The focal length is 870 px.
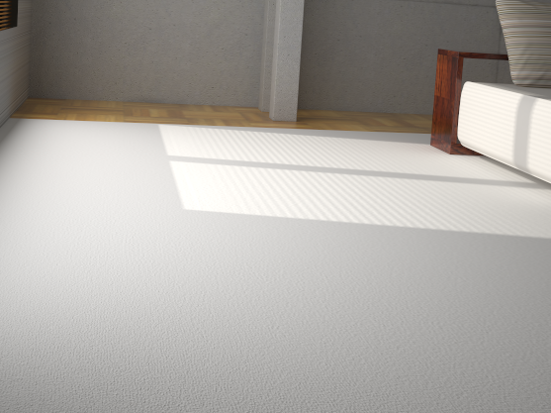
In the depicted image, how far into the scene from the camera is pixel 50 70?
7772mm

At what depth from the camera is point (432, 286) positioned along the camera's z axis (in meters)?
3.10

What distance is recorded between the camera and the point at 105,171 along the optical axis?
15.5 feet

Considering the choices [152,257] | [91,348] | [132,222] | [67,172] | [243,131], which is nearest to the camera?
[91,348]

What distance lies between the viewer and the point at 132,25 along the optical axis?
7804 mm

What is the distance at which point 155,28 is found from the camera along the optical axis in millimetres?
7840

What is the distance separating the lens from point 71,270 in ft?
9.94

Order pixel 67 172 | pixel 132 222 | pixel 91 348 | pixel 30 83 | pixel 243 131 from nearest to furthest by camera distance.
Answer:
pixel 91 348 → pixel 132 222 → pixel 67 172 → pixel 243 131 → pixel 30 83

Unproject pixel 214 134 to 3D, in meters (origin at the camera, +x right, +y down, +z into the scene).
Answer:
(-0.44, -0.52, 6.31)

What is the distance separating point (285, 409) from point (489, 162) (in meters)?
4.02

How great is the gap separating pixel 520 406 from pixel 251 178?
9.06ft

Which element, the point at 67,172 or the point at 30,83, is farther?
the point at 30,83

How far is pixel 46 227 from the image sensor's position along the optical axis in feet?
11.7

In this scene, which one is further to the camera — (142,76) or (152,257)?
(142,76)

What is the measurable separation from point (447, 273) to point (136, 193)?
1670mm

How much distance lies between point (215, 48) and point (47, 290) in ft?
17.8

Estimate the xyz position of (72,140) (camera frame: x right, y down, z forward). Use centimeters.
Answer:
(-131, -43, 567)

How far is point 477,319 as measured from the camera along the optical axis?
2.79 metres

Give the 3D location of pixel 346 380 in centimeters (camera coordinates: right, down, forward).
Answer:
(18, 44, 229)

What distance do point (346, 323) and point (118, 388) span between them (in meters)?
0.79

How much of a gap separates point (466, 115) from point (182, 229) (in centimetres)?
284

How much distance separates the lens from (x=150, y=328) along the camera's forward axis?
8.40 ft

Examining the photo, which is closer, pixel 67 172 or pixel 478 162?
pixel 67 172
